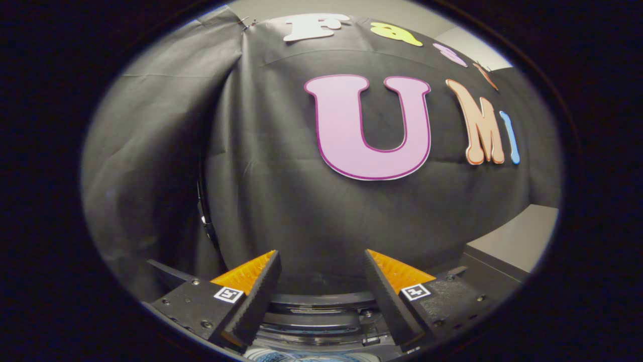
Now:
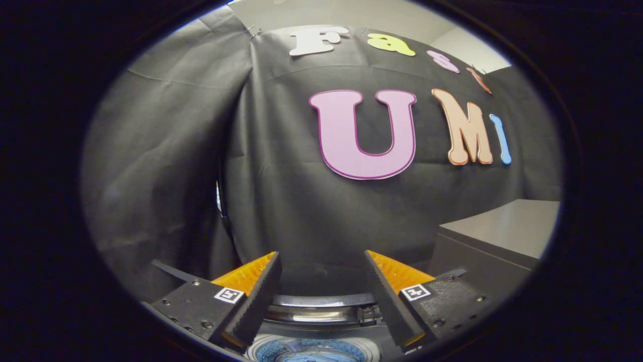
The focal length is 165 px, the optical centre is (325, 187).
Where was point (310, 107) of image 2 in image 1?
[306, 94]
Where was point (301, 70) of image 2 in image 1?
[296, 54]
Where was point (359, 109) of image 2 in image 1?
[365, 97]
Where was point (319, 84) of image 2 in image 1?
[317, 69]
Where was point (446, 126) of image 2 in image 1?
[463, 120]
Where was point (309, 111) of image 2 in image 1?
[304, 99]
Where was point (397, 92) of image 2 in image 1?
[408, 79]
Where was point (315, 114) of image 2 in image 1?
[311, 102]
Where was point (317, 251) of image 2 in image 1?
[314, 261]
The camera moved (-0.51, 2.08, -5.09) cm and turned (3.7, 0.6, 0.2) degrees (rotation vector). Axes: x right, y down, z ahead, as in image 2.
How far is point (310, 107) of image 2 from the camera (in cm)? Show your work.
Match in image 1: (306, 94)
Lens distortion: too large to triangulate
Estimated depth: about 31.3 cm
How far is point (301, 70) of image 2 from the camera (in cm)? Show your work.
Match in image 1: (296, 54)
Lens distortion: too large to triangulate
Estimated depth: about 30.8 cm
